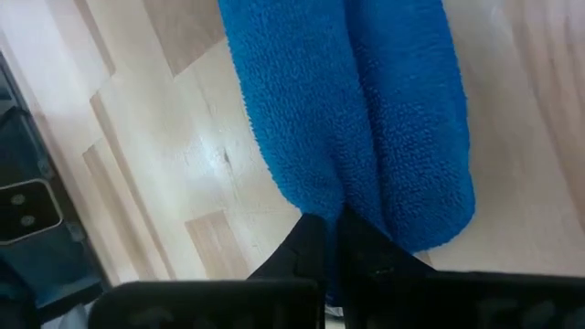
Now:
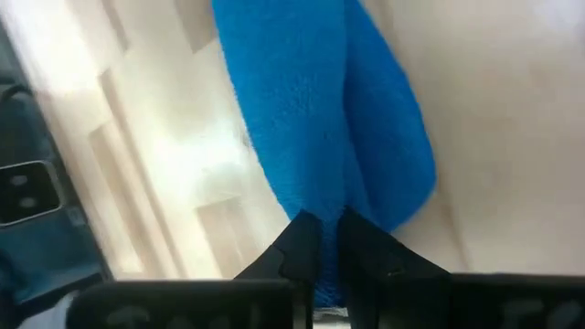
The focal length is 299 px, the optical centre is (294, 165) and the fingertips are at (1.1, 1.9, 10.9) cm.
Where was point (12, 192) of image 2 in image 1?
[12, 210]
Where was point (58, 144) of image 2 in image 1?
[56, 163]
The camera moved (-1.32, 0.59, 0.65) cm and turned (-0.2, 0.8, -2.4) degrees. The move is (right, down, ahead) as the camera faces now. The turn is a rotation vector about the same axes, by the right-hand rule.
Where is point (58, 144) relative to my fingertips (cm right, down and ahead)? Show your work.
Match in image 1: (56, 163)
Lens distortion: small
Without the rotation = (56, 163) rotated by (0.2, -0.8, 2.4) degrees = (49, 152)
Parallax in x = 49 - 58 = -9 px, too small to triangulate
Depth ≈ 24.5 cm
Right of the camera ≈ -19.6 cm
Down from the camera ≈ -1.8 cm
From the fingertips = (right, down, depth) - fingertips = (-19.6, -1.8, 24.5) - (1.1, 1.9, 10.9) = (-20.7, -3.7, 13.6) cm
Between the fingers? no
